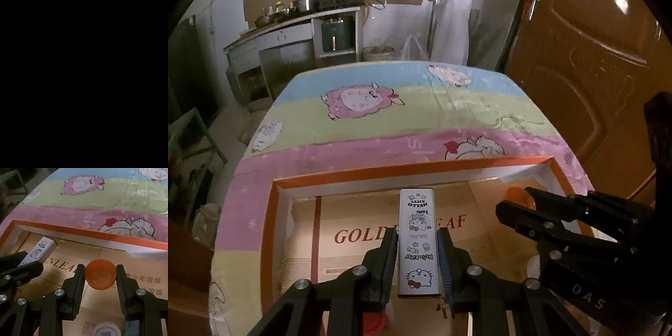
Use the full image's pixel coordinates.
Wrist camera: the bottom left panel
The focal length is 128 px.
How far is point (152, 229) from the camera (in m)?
0.188
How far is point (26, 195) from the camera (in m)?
1.416
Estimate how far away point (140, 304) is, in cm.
7.2
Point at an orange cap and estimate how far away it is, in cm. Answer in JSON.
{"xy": [100, 275], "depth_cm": 11.6}
